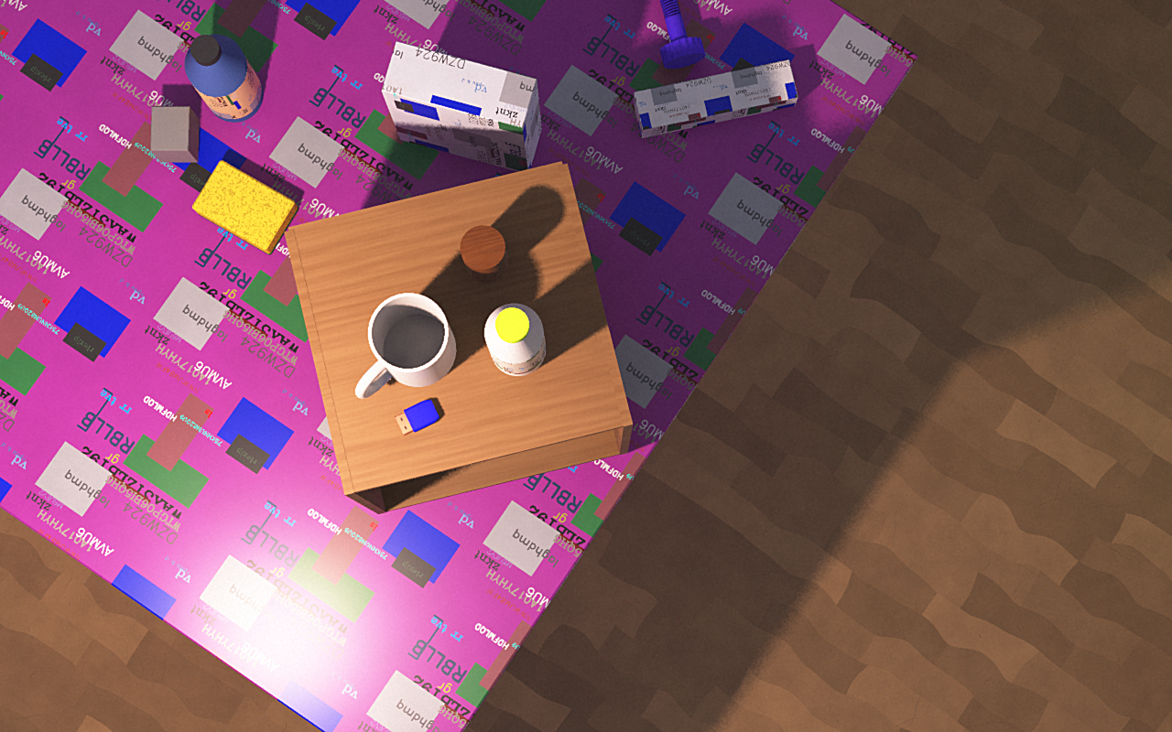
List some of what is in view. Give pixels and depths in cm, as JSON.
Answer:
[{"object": "box", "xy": [463, 107], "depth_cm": 201.6}, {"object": "mug", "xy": [407, 344], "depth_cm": 188.4}]

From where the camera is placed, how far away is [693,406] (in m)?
2.918

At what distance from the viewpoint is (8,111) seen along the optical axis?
7.302 ft

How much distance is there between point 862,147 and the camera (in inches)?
116.95

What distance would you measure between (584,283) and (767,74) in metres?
0.432

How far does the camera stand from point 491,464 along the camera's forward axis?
2.160m

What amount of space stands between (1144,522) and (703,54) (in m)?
1.134

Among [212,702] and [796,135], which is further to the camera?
[212,702]

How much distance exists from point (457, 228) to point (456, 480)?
0.363 metres

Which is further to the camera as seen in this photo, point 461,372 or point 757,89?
point 757,89

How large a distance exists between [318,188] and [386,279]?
0.353 meters

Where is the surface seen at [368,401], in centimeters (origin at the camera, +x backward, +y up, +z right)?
(-188.1, -3.4, -20.7)

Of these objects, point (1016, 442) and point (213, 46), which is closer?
point (213, 46)

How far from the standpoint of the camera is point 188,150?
7.094 feet

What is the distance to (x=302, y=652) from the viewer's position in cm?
214.2

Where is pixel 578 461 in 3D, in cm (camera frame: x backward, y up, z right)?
(-216.0, -10.5, -0.9)

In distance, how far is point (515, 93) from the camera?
6.619 ft

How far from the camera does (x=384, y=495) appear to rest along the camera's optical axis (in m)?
2.156
